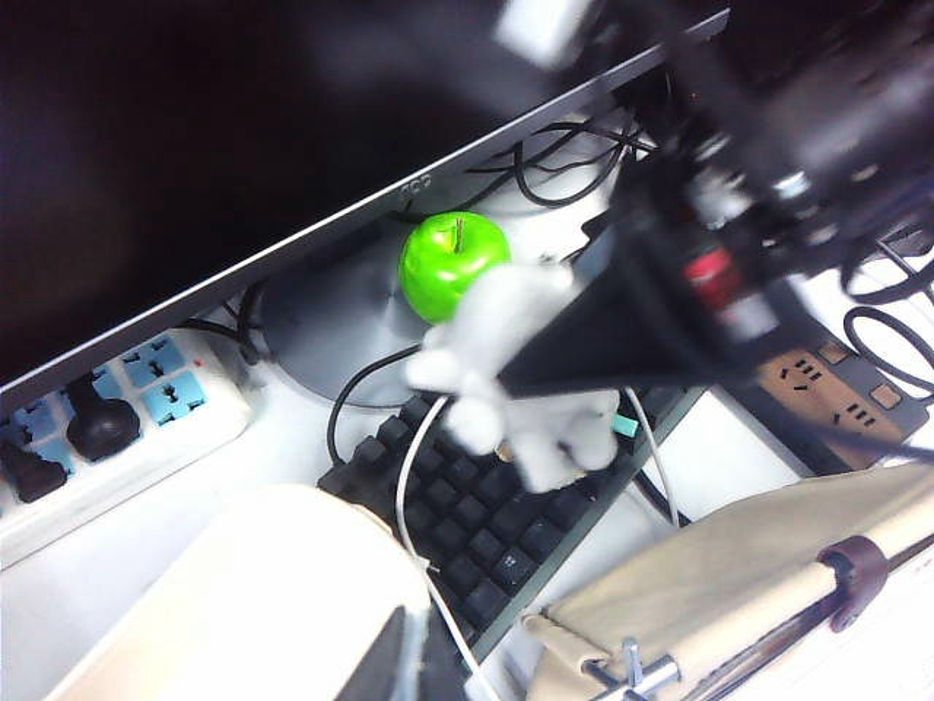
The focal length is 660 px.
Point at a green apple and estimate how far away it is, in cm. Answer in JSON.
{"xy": [453, 247], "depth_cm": 45.0}
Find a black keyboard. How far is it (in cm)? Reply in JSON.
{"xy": [493, 539], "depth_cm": 36.7}
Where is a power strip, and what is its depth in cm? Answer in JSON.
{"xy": [172, 380], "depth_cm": 44.0}
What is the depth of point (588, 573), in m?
0.392
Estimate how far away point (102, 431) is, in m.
0.392
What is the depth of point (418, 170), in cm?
39.2
